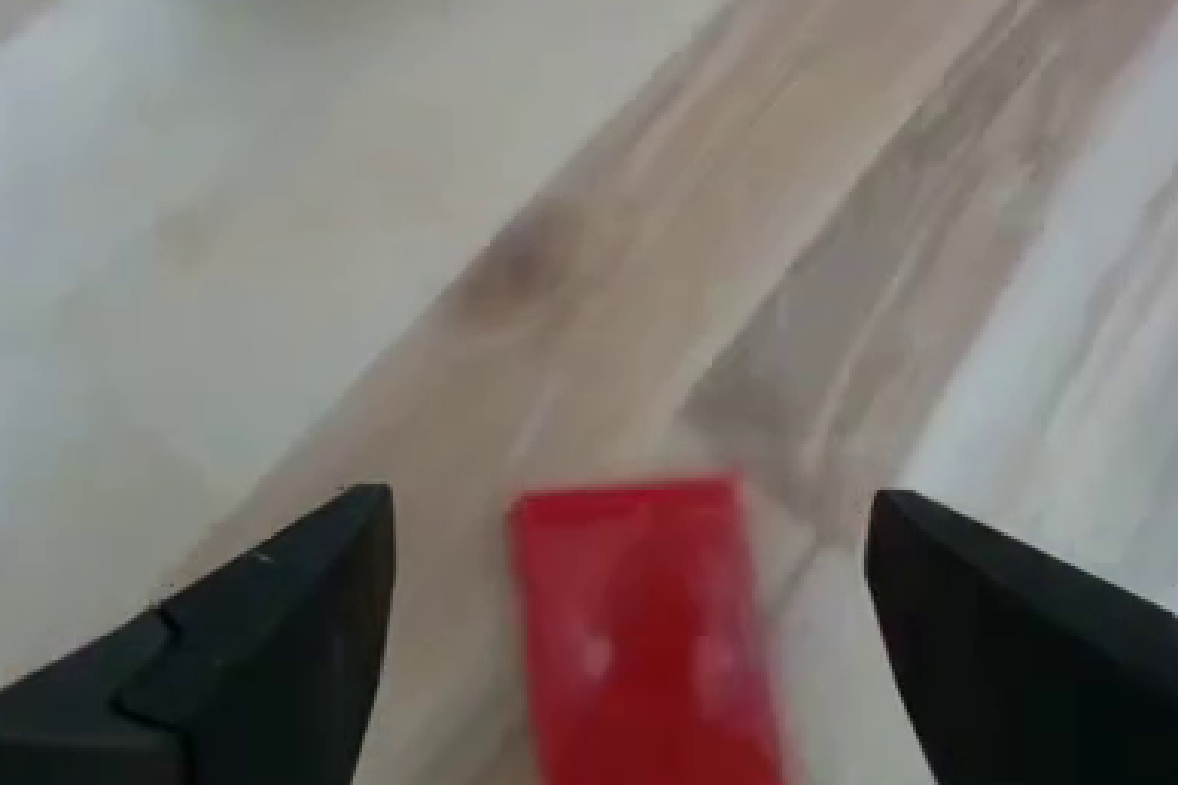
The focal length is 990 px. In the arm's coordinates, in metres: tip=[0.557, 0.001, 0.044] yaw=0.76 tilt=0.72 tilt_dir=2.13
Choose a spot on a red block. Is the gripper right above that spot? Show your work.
Red block: at (652, 676)
Where the gripper would land: (555, 581)
Error right in the image ≈ 0.015 m
Error up in the image ≈ -0.014 m
Image right, in the arm's axes = (cos(yaw), sin(yaw)) = (cos(0.76), sin(0.76)) = (0.725, 0.689)
Image up, in the arm's axes = (-sin(yaw), cos(yaw)) = (-0.689, 0.725)
Move = error right × image right + error up × image up = 0.015 × (0.725, 0.689) + (-0.014) × (-0.689, 0.725) = (0.021, 0.000) m
New position = tip + move = (0.557, 0.001) + (0.021, 0.000) = (0.578, 0.001) m
Length of the move = √(0.021² + 0.000²) = 0.021 m
Lined up (within 0.02 m)? 0.021 ≥ 0.02, so no
